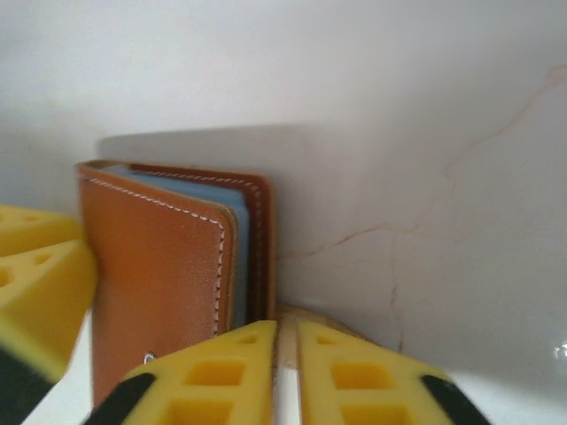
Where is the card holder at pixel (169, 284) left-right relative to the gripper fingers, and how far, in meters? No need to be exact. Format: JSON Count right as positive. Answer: {"right_m": -0.03}
